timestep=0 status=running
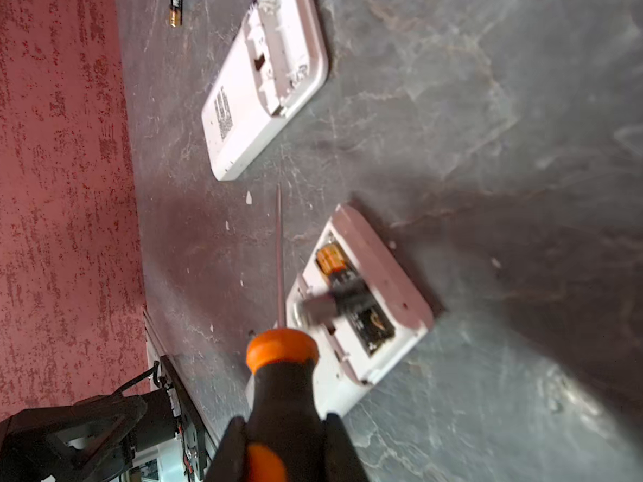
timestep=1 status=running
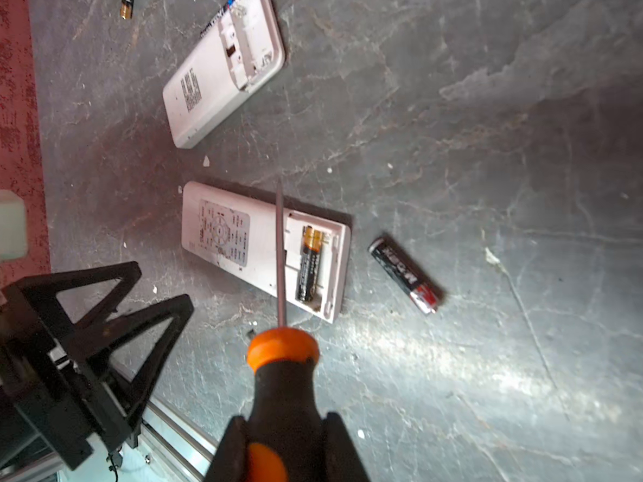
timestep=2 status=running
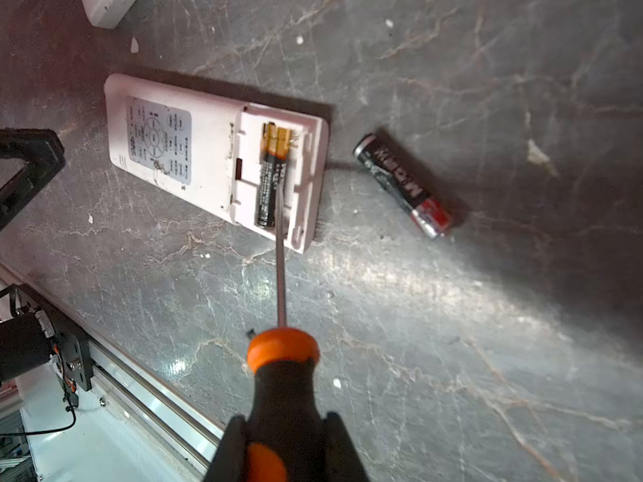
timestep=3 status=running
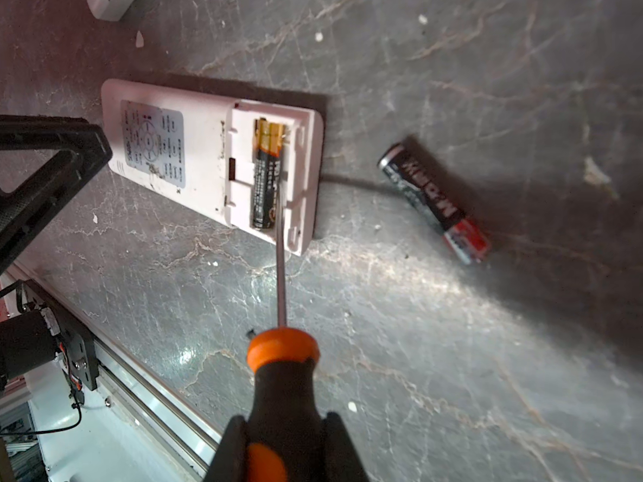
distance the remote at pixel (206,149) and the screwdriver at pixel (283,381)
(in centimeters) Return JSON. {"estimate_cm": 11.1}
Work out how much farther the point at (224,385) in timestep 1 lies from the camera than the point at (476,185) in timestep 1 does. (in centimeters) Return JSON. {"estimate_cm": 14.0}
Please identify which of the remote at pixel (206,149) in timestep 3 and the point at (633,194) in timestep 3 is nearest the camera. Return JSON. {"estimate": "point at (633,194) in timestep 3"}
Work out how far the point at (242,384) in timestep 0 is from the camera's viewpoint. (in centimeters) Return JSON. {"estimate_cm": 29.2}
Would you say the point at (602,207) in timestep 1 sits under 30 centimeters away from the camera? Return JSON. {"estimate": true}
